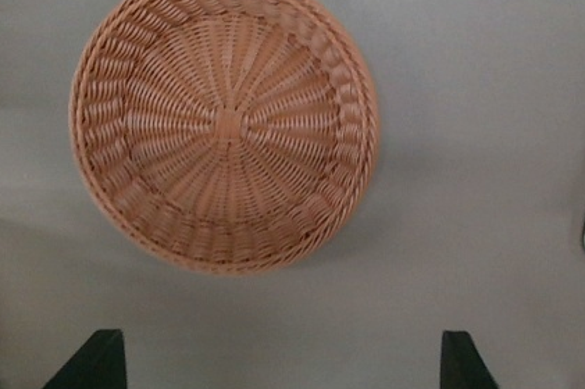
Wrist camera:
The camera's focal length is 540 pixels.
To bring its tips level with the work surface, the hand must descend 16 inches.
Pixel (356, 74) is 2 inches above the work surface.
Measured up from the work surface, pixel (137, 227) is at 2 inches.
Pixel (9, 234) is 0 inches above the work surface.
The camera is 22 inches above the work surface.
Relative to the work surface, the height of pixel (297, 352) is 0 inches.
